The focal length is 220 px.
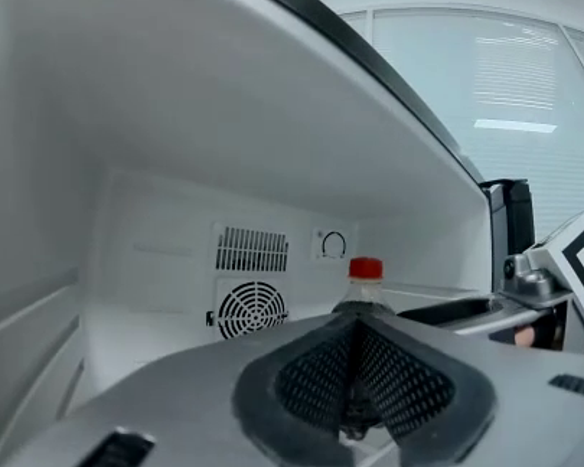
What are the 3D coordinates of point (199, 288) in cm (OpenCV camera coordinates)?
(-9.6, 5.7, 22.9)

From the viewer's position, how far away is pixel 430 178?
0.480ft

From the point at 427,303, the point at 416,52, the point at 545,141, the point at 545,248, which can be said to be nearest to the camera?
the point at 545,248

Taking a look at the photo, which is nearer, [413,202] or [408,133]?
[408,133]

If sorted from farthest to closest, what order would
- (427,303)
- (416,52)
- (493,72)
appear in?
(416,52)
(493,72)
(427,303)

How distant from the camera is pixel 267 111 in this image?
0.335 feet

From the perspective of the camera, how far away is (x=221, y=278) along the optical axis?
240 millimetres

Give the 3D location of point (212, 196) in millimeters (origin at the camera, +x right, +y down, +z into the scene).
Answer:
(-85, -38, 236)

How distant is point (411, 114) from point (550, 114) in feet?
3.161

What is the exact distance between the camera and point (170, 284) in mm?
215

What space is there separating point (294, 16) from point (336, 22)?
0.071 ft

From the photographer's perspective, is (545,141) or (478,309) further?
(545,141)

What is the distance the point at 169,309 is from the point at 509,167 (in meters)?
0.875

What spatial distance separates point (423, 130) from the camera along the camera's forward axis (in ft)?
0.334

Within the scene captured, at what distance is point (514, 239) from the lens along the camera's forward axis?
0.530ft

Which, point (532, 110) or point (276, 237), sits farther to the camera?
point (532, 110)

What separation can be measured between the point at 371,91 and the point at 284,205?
0.665ft

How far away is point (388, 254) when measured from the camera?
0.972ft

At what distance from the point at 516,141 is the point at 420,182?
72.8cm

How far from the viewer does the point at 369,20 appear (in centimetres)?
74.5

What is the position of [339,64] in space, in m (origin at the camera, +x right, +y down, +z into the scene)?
(0.015, -0.067, 0.070)

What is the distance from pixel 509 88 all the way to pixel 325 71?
986 millimetres

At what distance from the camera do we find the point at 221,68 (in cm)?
7.6
